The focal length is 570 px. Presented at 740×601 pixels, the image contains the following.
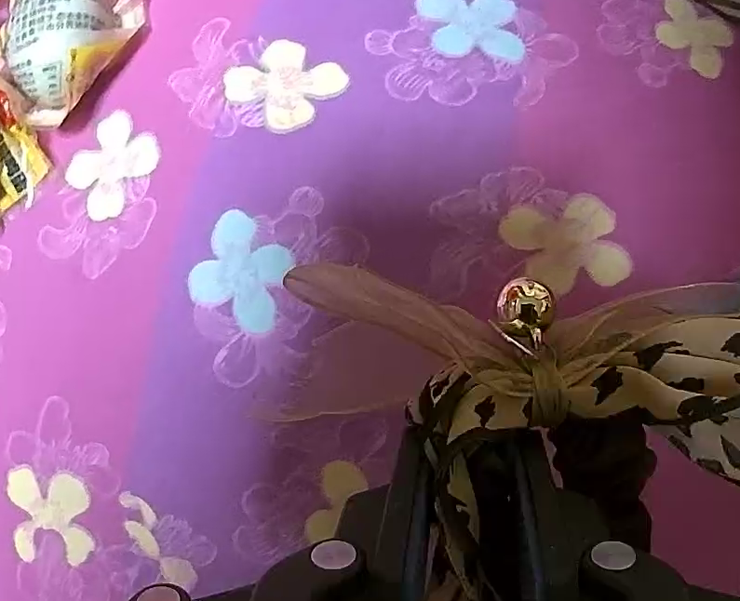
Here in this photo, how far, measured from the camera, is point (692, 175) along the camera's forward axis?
184 mm

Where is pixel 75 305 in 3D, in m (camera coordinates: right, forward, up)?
(-0.112, 0.197, -0.001)

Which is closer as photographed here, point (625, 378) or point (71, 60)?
point (625, 378)

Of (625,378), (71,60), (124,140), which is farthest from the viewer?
(124,140)

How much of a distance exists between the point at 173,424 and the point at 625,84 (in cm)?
20.5

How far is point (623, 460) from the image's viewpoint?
103 mm

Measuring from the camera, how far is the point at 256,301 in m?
0.191

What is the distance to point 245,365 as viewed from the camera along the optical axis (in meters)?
0.189

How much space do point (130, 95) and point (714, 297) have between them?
213 mm

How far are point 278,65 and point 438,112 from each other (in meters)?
0.063

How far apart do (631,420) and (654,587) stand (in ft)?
0.148

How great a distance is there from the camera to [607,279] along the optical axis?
0.597 ft

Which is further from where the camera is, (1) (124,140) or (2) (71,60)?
(1) (124,140)

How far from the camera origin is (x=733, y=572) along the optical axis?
165 mm

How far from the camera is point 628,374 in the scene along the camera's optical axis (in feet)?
0.332

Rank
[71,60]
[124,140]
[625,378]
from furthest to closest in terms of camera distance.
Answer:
[124,140] → [71,60] → [625,378]

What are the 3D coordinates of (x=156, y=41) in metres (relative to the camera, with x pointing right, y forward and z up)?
(-0.090, 0.206, 0.104)

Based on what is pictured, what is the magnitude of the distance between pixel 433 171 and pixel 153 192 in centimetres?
10.2

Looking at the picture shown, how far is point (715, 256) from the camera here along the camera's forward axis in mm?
179

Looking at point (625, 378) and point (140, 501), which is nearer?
point (625, 378)

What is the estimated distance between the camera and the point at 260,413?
0.186 metres

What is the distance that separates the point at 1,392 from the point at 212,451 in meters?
0.098

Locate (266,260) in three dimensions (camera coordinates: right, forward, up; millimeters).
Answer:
(-35, 192, 13)
